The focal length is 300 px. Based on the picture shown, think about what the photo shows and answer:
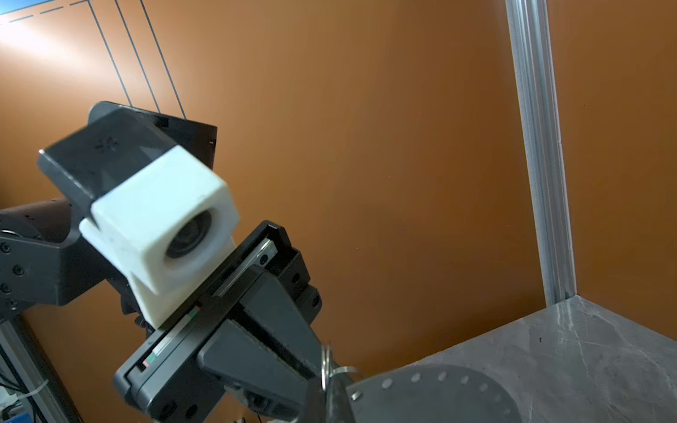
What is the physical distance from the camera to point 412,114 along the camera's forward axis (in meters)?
0.568

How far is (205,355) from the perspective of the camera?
122 mm

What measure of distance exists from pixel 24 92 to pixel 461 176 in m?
0.748

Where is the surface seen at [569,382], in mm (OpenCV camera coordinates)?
(366, 255, 489)

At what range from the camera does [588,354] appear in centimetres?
52.6

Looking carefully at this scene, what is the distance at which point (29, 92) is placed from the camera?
446 mm

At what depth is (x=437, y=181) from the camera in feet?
1.963

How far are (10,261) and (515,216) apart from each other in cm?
73.5

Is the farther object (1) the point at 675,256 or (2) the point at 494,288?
(2) the point at 494,288

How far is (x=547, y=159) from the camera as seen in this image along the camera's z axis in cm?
61.5

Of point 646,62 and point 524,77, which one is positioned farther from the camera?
point 524,77

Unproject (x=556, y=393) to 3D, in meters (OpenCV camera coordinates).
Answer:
(0.338, 0.265, 0.478)

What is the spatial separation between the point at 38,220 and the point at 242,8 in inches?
17.11

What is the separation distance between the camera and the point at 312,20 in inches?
20.07

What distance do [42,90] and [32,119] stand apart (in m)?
0.046

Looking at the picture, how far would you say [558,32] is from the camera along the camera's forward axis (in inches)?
21.54

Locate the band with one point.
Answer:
(486,407)

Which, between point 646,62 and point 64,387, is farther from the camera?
point 64,387
